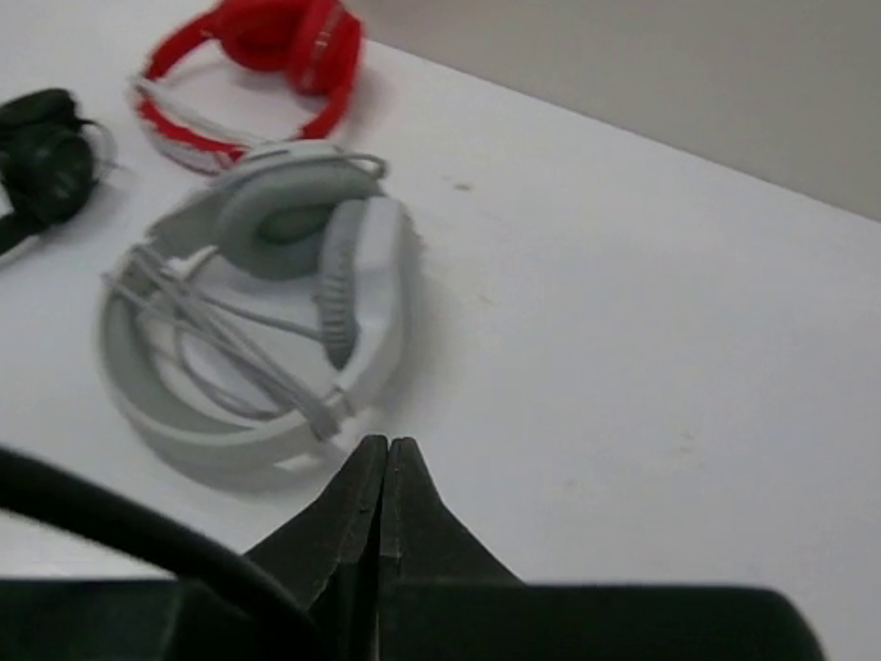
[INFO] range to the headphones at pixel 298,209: 48 cm
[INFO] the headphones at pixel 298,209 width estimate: 20 cm
